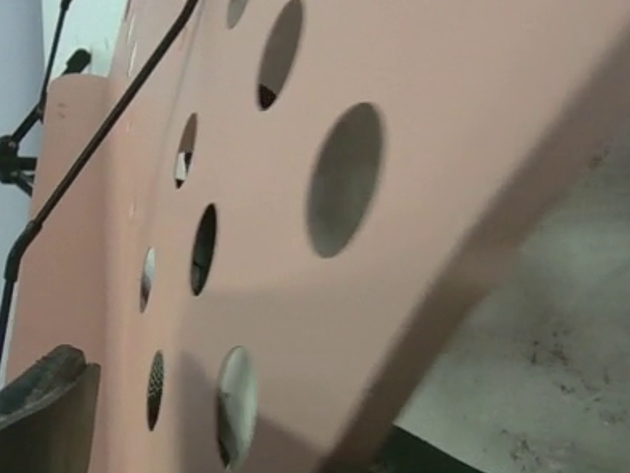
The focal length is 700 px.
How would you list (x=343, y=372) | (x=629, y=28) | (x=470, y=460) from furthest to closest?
(x=470, y=460) > (x=343, y=372) > (x=629, y=28)

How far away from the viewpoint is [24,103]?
85.0 centimetres

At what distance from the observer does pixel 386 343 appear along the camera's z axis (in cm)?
7.3

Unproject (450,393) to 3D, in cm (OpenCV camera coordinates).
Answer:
(4.0, 4.8, 22.2)

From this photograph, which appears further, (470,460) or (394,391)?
(470,460)

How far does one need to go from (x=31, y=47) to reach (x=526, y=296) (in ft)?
2.70

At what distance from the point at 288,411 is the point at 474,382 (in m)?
0.13

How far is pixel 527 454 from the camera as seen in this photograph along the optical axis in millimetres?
196

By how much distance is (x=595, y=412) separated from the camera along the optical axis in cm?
17.9

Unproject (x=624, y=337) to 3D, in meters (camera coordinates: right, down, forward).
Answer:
(0.070, 0.023, 0.173)

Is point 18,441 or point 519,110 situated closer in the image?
point 519,110

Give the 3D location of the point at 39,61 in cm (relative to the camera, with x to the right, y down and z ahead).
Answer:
(-35.4, -22.6, 86.2)

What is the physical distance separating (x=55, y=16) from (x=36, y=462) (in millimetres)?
766

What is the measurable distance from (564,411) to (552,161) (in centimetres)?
14.0

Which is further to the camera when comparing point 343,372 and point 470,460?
point 470,460

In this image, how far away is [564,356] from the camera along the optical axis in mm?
187

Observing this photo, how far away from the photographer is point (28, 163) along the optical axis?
60.6 cm

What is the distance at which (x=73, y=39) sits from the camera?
26.88 inches

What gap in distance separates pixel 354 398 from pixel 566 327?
123 millimetres

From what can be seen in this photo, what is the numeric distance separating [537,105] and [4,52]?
2.966ft

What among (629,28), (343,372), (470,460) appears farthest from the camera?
(470,460)

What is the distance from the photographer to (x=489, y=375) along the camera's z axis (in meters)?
0.21

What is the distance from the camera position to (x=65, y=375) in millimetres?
117
